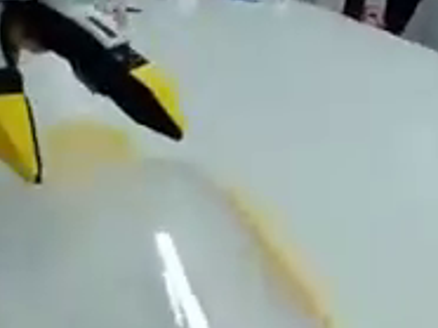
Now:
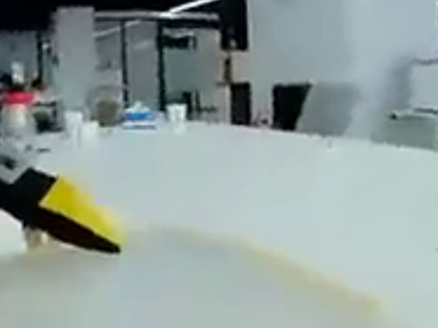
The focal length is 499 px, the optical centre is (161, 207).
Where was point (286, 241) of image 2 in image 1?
[336, 171]
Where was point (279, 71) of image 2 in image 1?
out of view
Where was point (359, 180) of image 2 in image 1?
out of view
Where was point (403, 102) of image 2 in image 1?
out of view
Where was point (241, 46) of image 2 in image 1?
out of view
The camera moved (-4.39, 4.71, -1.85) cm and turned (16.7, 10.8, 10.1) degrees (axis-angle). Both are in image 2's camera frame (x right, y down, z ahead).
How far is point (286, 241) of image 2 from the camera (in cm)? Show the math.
In image 1: (336, 171)
Lens distortion: too large to triangulate
Depth: about 50.4 cm
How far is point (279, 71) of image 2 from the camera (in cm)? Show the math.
In image 1: out of view, so can't triangulate
Depth: about 332.7 cm
